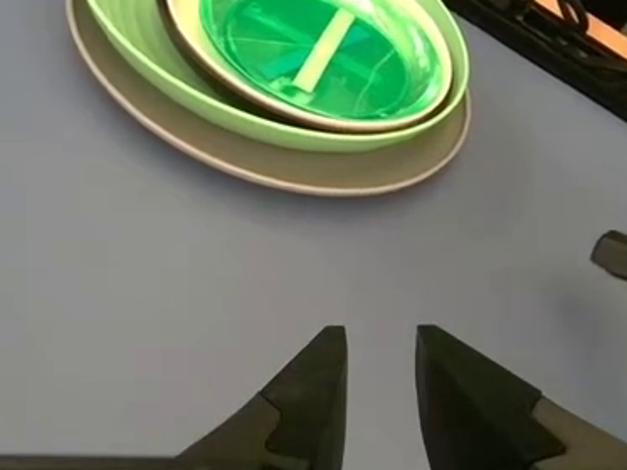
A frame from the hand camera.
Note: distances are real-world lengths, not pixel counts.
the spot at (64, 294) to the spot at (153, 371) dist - 51 millimeters
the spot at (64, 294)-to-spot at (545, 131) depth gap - 194 millimeters
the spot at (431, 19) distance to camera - 390 millimeters
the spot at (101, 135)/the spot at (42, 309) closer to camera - The spot at (42, 309)
